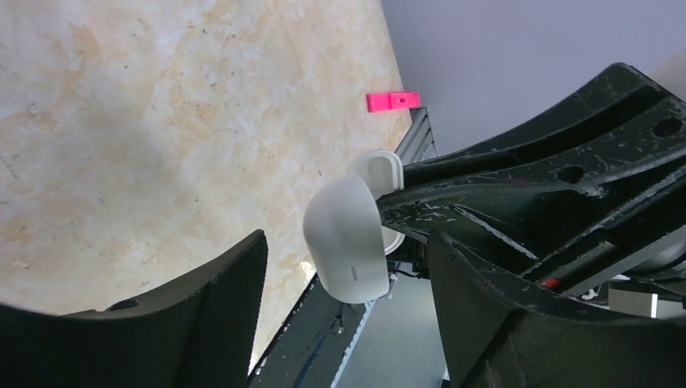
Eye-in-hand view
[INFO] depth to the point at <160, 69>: 24.4 centimeters
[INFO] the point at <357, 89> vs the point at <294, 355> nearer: the point at <294, 355>
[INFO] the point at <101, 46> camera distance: 21.3 centimeters
